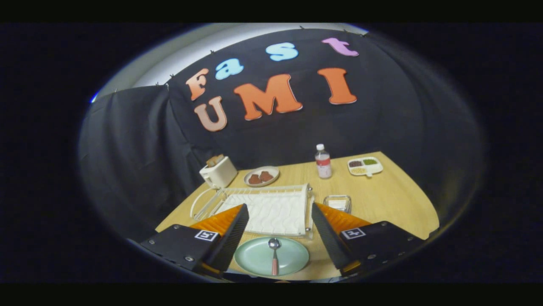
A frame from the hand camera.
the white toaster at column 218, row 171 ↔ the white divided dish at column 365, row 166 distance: 73.7 cm
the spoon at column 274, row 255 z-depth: 28.6 cm
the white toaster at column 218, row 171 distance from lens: 71.1 cm
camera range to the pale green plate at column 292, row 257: 27.0 cm
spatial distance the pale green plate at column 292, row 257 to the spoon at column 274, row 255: 4.9 cm
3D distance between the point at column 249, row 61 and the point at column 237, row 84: 17.9 cm
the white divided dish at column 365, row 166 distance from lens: 53.3 cm
